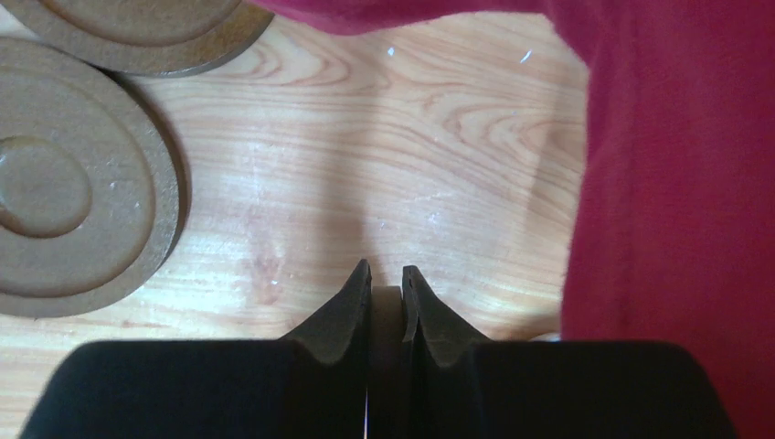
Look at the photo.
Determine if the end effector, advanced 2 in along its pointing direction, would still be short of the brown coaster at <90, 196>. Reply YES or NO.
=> NO
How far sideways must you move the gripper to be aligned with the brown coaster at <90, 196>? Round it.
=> left 12 cm
